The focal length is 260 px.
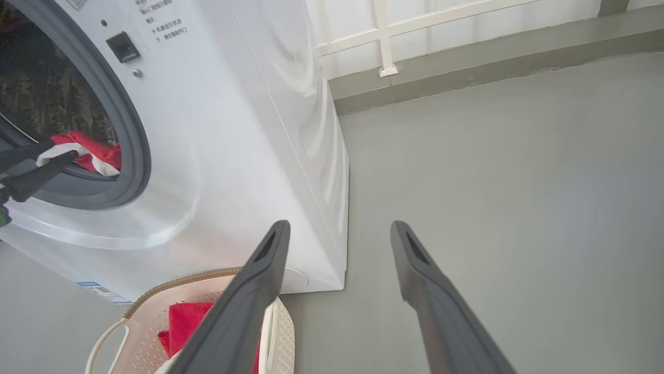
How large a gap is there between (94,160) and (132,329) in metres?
0.288

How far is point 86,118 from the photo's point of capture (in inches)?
14.64

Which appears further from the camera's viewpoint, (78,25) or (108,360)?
(108,360)

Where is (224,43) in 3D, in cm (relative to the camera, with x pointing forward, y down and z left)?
(20.5, -11.6, 8.7)

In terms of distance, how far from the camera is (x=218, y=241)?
1.249 feet

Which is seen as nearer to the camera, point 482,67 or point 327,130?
point 327,130

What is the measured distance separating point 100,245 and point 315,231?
14.57 inches

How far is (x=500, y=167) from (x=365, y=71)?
652mm

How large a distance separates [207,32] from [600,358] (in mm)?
577

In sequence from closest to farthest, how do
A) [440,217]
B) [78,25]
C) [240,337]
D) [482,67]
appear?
[240,337], [78,25], [440,217], [482,67]

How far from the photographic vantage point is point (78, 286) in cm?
71.1

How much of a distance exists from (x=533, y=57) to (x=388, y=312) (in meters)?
0.905

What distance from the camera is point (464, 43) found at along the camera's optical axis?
37.75 inches

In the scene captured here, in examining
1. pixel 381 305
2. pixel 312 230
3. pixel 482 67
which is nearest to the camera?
pixel 312 230

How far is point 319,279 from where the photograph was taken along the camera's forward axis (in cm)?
44.2

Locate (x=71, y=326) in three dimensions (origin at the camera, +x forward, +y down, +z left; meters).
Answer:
(0.613, 0.363, 0.662)

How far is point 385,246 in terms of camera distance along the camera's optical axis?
20.84 inches

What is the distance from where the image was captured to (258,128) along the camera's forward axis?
0.813 ft

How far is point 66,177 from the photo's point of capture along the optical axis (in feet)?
1.267

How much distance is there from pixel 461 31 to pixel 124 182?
1.124 metres

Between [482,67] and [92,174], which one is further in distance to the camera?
[482,67]

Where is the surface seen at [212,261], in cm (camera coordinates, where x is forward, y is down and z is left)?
(42.3, 12.6, 19.6)

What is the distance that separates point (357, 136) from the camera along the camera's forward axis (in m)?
0.860
